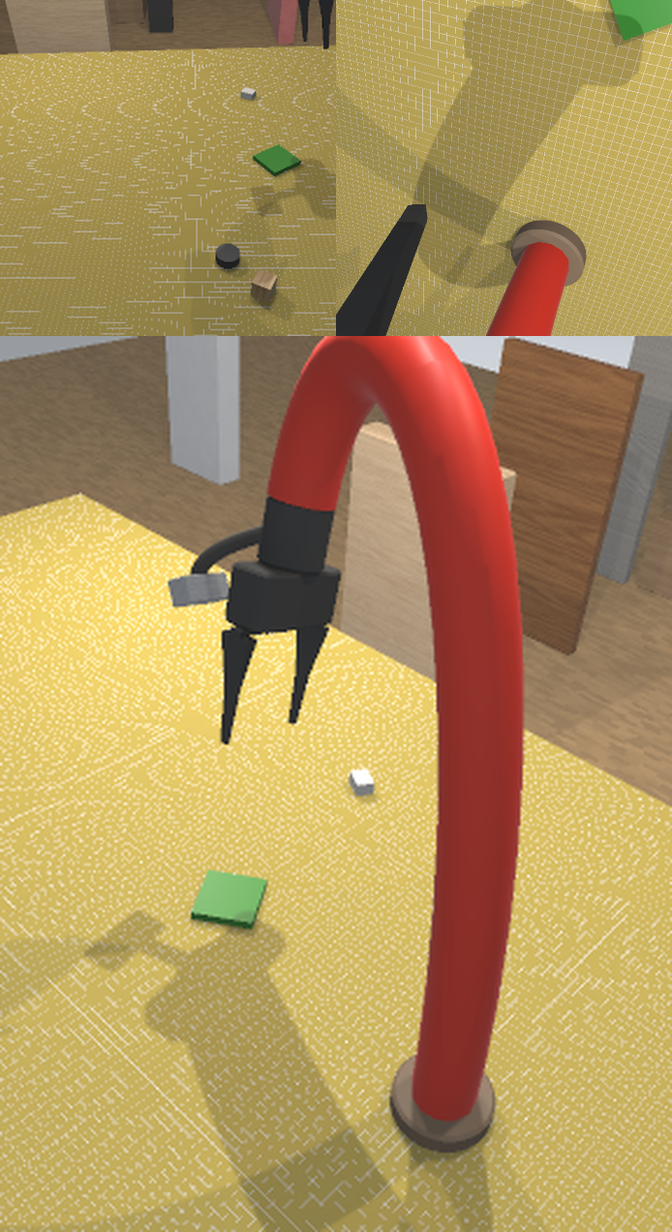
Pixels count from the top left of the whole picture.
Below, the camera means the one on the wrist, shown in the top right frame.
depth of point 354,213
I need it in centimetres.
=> 56.9
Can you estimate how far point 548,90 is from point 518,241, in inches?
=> 7.3
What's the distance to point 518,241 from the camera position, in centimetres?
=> 44.9
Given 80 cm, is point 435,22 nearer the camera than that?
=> yep
